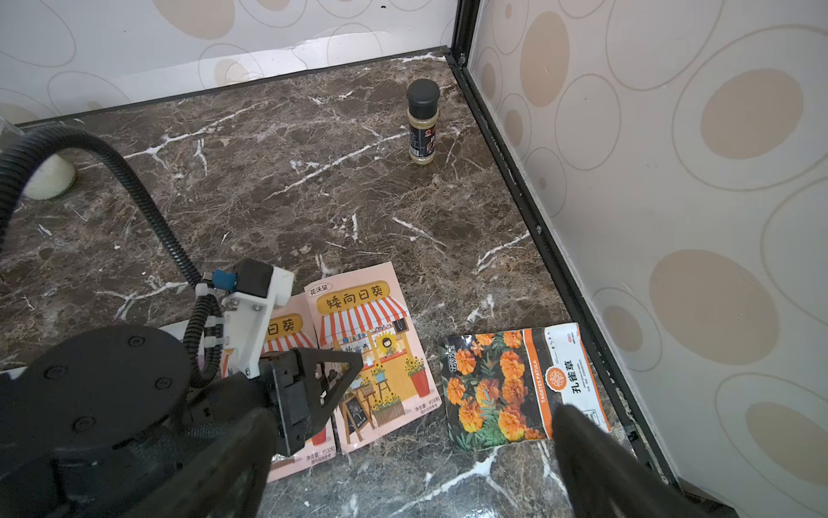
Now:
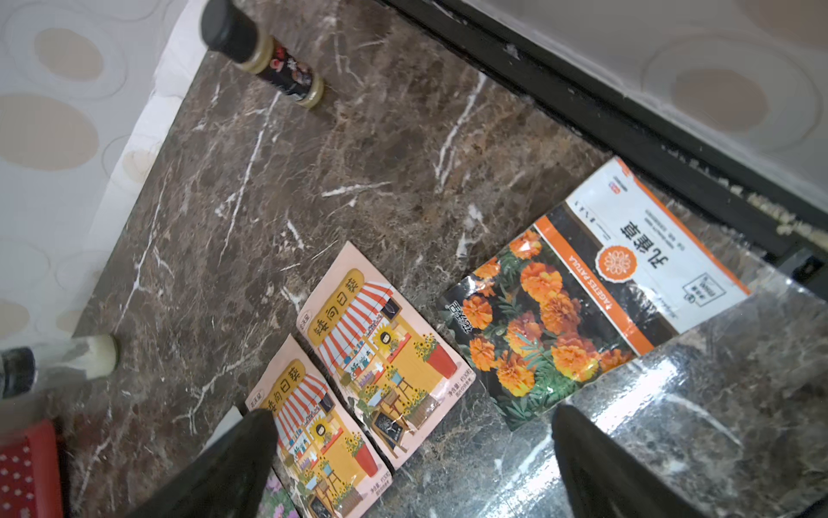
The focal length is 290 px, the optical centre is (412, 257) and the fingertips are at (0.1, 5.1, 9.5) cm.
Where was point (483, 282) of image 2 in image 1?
[477, 345]
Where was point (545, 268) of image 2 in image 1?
[517, 358]
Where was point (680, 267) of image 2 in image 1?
[584, 399]
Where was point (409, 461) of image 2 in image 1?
[358, 448]
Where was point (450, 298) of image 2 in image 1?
[451, 341]
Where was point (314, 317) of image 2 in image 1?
[331, 292]
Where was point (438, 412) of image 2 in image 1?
[401, 419]
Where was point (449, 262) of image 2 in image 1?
[460, 319]
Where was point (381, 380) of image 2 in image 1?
[366, 372]
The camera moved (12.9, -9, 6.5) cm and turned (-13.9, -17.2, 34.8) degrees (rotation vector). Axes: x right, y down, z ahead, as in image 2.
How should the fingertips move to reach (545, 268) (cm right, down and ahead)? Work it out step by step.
Match in image 1: (517, 358)
Lens distortion: small
Without the rotation = (517, 358) rotated by (13.9, 17.2, -34.8) degrees = (648, 182)
Shift in x = 648 - 545 = 103 px
Pixels from centre = 648 - 412 = 236 px
Depth = (focal length * move right - pixels from centre * move ahead) / shift = (290 * 12.9 - 236 * 6.5) / 103 = (3741 - 1534) / 103 = 2207 / 103 = 21.4 cm
Right of the camera = (x - centre x) * depth / focal length = (545 - 412) * 21.4 / 290 = 9.8 cm
Down from the camera = (y - centre y) * depth / focal length = (268 - 257) * 21.4 / 290 = 0.8 cm
Offset = (right, down, depth) - fingertips = (9.8, 0.8, 21.4) - (0.1, 5.1, 9.5) = (9.7, -4.3, 11.9) cm
Would closing now pinch that exact spot? no
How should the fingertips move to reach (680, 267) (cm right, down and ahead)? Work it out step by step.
Match in image 1: (584, 399)
Lens distortion: small, but non-square pixels can throw off triangulation
Depth ~ 19.1 cm
Right of the camera = (x - centre x) * depth / focal length = (680 - 412) * 19.1 / 290 = 17.7 cm
Down from the camera = (y - centre y) * depth / focal length = (267 - 257) * 19.1 / 290 = 0.7 cm
Offset = (right, down, depth) - fingertips = (17.7, 0.7, 19.1) - (0.1, 5.1, 9.5) = (17.6, -4.4, 9.6) cm
Would closing now pinch that exact spot? no
